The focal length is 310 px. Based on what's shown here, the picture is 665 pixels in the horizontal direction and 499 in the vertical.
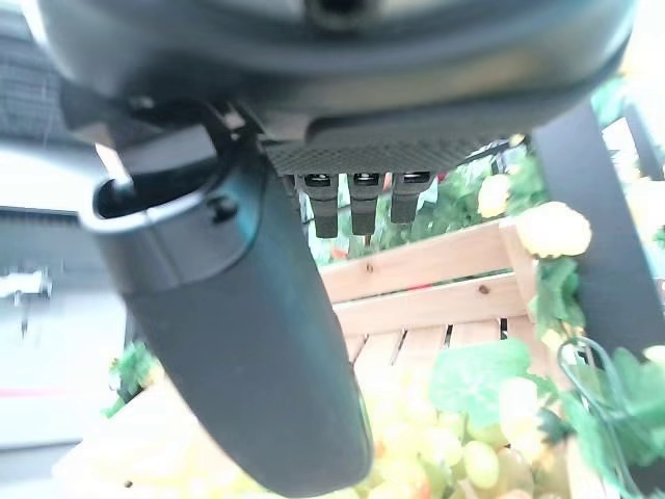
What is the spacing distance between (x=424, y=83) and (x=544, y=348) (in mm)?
176

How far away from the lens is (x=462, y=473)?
0.459 ft

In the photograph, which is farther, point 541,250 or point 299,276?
point 541,250

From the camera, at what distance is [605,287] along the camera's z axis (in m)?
0.166

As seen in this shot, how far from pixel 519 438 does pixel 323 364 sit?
0.402 feet

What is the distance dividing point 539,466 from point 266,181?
16.0 centimetres

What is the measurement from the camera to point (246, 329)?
60 millimetres

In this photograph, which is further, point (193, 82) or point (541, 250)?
point (541, 250)

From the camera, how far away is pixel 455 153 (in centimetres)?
6.7

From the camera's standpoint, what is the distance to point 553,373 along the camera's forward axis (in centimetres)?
15.3

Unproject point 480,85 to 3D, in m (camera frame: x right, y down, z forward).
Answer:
(0.021, -0.025, 0.045)

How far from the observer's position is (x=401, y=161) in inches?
2.84

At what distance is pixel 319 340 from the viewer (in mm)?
70

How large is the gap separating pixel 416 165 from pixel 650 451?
147 mm

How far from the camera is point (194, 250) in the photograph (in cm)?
4.9

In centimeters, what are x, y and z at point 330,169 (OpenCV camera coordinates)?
(0.0, -2.1, 7.4)
